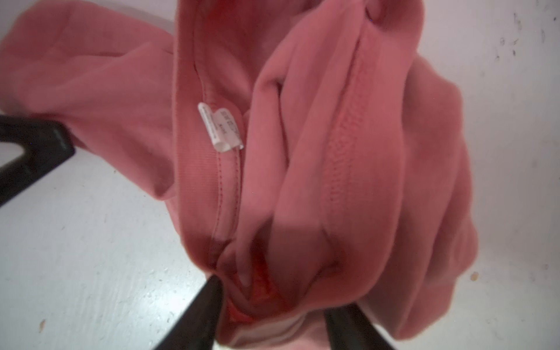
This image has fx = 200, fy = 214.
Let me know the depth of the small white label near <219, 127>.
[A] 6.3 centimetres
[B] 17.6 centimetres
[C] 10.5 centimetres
[C] 10.5 centimetres
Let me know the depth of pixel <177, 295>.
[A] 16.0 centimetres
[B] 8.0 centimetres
[A] 16.0 centimetres
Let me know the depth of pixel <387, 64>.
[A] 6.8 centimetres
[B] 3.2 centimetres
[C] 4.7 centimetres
[A] 6.8 centimetres
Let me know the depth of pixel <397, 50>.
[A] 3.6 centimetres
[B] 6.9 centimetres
[B] 6.9 centimetres
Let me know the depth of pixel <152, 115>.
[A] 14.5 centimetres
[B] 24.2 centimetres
[A] 14.5 centimetres
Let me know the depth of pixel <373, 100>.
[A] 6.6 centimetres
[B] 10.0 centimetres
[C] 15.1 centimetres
[A] 6.6 centimetres
